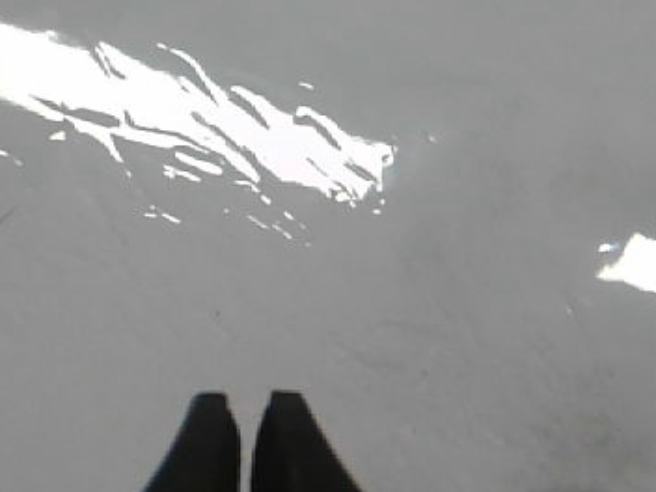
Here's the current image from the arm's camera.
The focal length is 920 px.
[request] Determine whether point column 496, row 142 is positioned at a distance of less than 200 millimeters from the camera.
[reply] no
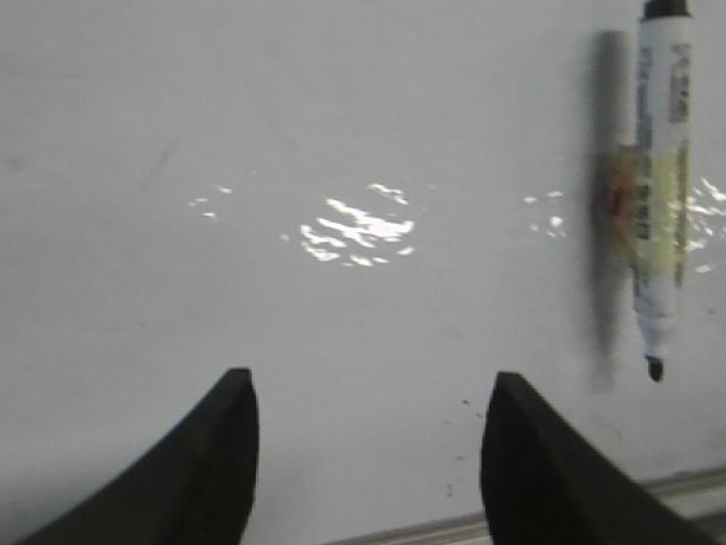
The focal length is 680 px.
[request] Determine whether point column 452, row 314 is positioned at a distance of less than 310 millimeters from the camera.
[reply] yes
